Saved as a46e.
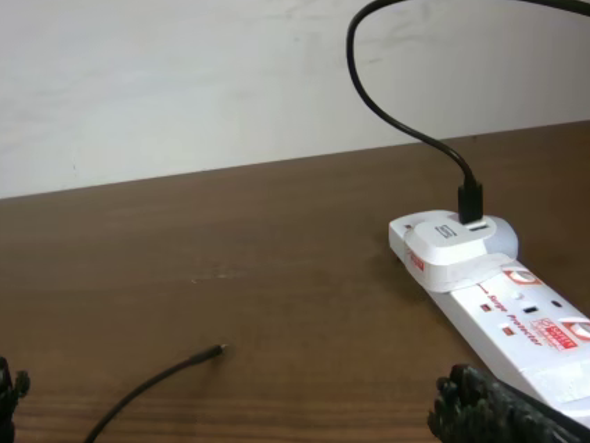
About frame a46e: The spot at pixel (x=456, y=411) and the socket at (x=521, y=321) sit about 23 cm from each other.
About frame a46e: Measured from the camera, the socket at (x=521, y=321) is 29 cm away.
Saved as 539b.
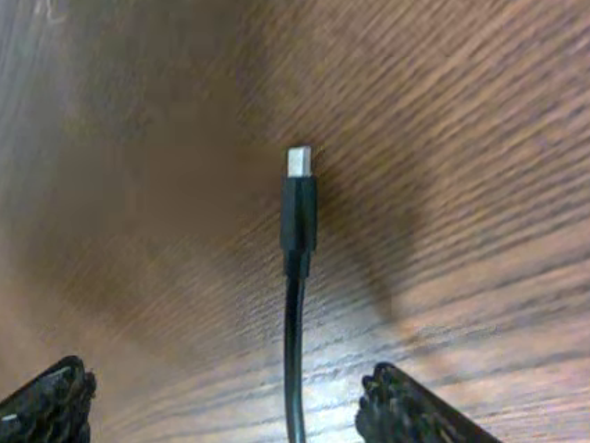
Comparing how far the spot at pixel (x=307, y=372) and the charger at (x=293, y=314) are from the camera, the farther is the spot at pixel (x=307, y=372).
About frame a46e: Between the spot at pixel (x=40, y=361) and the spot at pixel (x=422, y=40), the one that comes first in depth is the spot at pixel (x=40, y=361).
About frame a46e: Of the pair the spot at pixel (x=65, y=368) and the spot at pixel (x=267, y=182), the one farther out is the spot at pixel (x=267, y=182).
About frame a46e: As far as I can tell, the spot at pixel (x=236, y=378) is 31 cm from the camera.
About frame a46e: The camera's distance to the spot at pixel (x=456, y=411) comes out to 10 cm.
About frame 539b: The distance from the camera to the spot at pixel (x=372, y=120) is 11 cm.
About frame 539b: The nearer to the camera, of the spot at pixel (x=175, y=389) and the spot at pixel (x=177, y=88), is the spot at pixel (x=177, y=88).
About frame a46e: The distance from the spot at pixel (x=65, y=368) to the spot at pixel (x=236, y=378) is 14 cm.
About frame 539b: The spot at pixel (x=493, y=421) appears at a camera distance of 12 cm.
